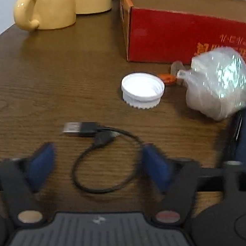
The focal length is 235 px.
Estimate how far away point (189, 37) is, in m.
0.266
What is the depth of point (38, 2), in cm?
37.0
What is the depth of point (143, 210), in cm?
13.2
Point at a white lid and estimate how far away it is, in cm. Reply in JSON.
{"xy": [142, 90], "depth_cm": 21.4}
